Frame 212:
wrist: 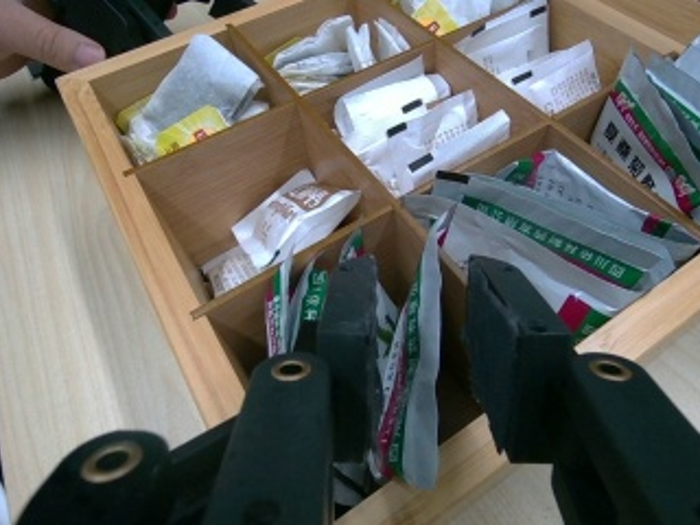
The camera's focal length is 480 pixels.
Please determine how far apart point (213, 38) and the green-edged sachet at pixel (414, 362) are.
I get 0.192 m.
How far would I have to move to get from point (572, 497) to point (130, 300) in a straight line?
About 0.219 m.
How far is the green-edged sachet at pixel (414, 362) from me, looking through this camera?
Estimated at 0.110 m.
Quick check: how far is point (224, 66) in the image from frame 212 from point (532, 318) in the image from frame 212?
Best guess: 0.184 m.
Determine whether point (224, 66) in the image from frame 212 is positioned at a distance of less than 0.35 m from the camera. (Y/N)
Y.
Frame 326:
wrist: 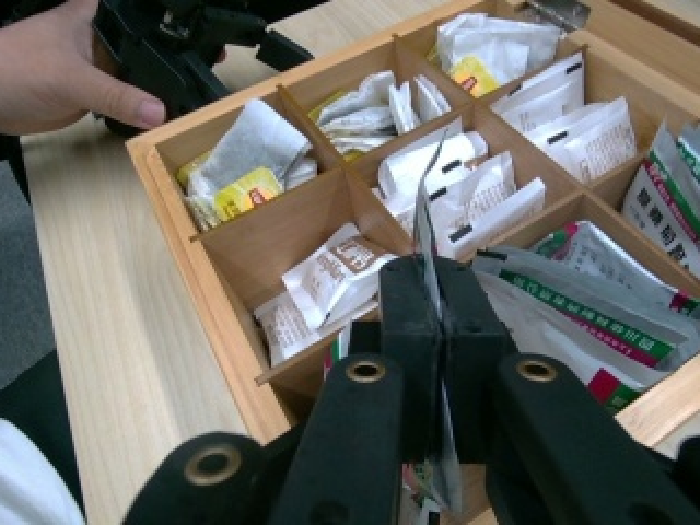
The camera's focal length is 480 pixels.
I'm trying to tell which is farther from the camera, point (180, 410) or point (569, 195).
My answer is point (180, 410).
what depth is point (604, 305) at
Point (604, 305) sits about 0.149 m away.
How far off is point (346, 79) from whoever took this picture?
Its depth is about 0.259 m.
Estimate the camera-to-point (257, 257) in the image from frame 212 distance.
Looks like 0.179 m.
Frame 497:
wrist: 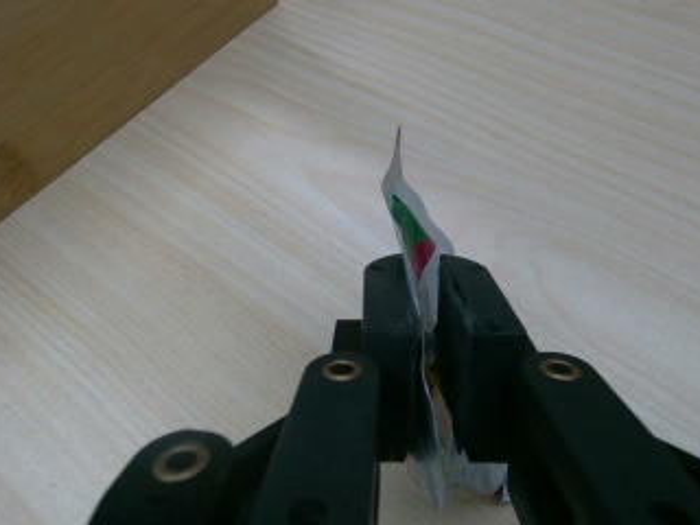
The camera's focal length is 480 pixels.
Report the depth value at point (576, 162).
It's about 0.180 m away.
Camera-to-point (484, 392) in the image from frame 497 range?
0.074 m or so.
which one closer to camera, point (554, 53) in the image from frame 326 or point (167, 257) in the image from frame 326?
Closer: point (554, 53) in the image from frame 326
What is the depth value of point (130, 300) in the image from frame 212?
It's roughly 0.236 m from the lens.
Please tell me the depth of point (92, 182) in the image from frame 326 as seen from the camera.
Estimated at 0.338 m.
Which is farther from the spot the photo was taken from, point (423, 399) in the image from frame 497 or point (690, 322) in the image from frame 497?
That would be point (690, 322) in the image from frame 497.
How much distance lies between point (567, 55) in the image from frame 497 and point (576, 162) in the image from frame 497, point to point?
About 0.066 m, straight-line.
